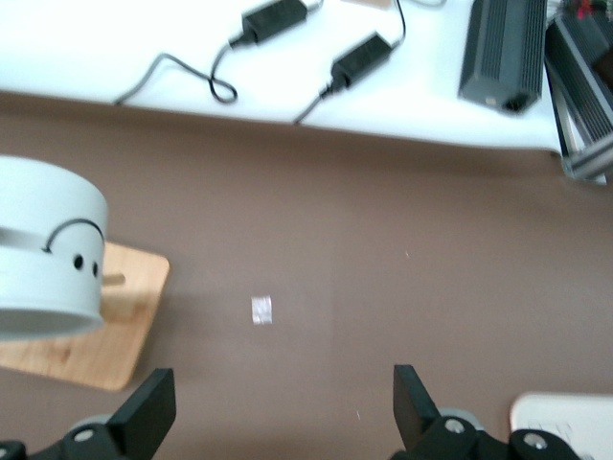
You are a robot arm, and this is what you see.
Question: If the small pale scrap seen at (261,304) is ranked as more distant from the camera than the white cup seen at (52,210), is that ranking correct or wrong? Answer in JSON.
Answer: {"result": "correct"}

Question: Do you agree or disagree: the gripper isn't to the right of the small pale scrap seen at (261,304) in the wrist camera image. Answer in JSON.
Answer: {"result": "disagree"}

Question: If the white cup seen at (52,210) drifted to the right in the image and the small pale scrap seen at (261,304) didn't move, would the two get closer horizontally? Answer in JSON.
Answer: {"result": "yes"}

